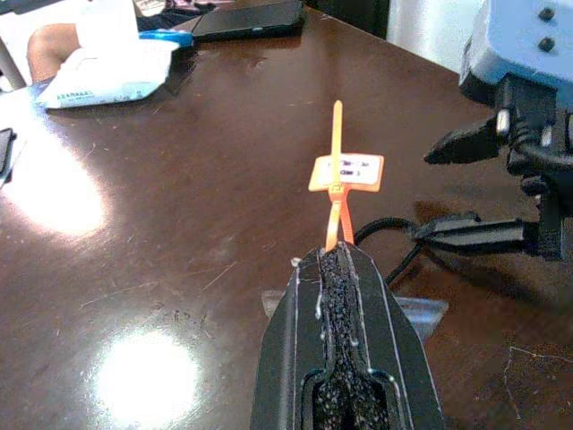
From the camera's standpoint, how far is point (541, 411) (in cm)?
19.5

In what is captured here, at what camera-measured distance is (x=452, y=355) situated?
0.217 m

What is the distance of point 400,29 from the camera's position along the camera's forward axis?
41.40 inches

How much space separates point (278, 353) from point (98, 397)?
0.212 metres

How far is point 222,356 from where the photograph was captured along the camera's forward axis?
0.233 m

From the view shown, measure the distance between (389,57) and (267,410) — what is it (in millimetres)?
438

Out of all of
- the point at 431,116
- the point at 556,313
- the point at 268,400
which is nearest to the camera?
the point at 268,400

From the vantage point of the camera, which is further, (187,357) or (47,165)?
(47,165)

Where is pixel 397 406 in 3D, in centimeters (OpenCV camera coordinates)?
(1.8, 3.2, 6.1)

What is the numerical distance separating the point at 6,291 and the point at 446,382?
321 millimetres

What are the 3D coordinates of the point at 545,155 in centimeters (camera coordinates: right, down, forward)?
(10.1, -2.4, 14.3)

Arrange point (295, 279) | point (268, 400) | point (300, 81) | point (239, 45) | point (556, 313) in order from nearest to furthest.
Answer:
1. point (268, 400)
2. point (295, 279)
3. point (556, 313)
4. point (300, 81)
5. point (239, 45)

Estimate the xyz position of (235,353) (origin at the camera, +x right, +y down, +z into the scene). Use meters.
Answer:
(-0.035, 0.088, 0.233)

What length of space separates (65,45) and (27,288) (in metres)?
0.782

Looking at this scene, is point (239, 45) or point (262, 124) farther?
point (239, 45)

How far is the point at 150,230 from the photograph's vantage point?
0.306m

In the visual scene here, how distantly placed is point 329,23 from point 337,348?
0.514 m

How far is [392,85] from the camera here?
39.2cm

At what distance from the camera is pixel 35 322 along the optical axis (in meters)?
0.262

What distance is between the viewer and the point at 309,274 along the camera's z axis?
90 millimetres

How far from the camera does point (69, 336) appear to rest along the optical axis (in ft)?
0.829

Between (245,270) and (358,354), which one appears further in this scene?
(245,270)

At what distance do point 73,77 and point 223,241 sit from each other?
1.045ft
